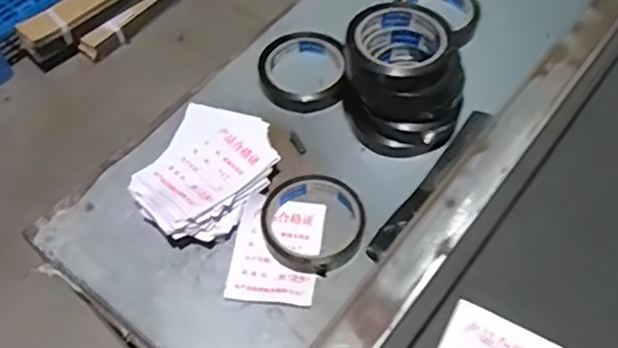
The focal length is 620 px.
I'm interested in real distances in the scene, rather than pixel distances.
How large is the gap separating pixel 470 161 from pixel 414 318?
0.480ft

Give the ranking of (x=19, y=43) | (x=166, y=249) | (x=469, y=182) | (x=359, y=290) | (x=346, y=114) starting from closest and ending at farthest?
(x=359, y=290) → (x=469, y=182) → (x=166, y=249) → (x=346, y=114) → (x=19, y=43)

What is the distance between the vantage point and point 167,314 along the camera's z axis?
534 mm

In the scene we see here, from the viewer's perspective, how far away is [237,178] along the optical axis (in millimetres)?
575

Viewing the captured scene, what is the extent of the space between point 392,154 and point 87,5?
4.769 feet

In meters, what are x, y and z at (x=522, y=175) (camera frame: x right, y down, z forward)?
(0.181, 0.001, 0.526)

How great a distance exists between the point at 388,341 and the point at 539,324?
0.164 metres

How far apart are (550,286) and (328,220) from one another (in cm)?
20.1

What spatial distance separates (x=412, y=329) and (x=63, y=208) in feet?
1.147

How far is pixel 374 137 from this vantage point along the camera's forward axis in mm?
633

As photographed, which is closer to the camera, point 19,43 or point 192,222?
point 192,222

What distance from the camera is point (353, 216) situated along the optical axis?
0.568 m

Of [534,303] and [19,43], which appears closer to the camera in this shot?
[534,303]

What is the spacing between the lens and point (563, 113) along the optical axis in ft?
1.806

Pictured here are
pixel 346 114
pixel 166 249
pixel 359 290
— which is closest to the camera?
pixel 359 290

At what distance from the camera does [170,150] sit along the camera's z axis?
1.949 feet

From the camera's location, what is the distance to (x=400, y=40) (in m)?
0.620

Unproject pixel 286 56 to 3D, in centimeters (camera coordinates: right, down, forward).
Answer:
(-2.4, -12.9, 68.3)

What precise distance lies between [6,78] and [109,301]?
58.33 inches

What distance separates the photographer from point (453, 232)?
48.2 centimetres

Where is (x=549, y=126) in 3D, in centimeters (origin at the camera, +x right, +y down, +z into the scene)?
(21.0, -4.2, 54.3)

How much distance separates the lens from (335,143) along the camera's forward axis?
62.8 centimetres

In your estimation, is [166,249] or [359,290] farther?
[166,249]
